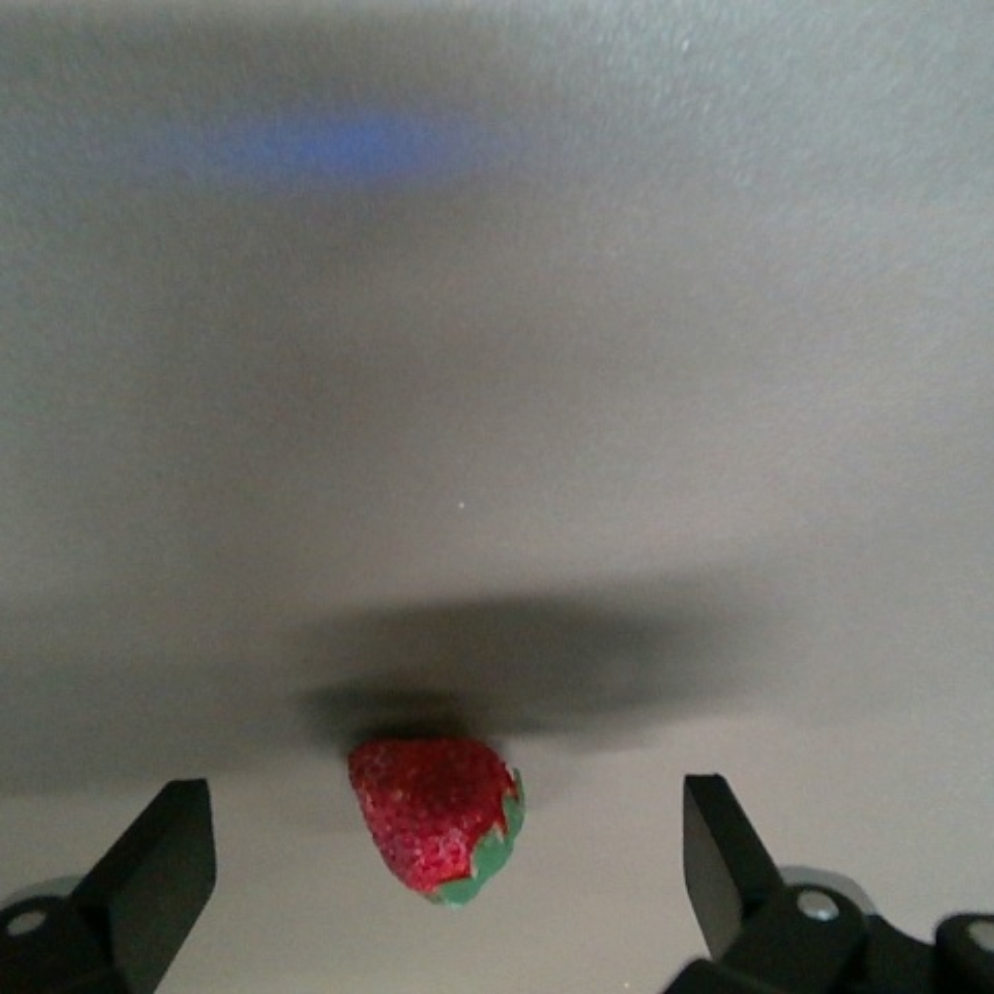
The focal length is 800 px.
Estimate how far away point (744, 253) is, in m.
0.130
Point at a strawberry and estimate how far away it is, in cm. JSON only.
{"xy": [440, 798], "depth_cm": 15.7}
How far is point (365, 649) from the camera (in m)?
0.161
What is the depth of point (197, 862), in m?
0.142
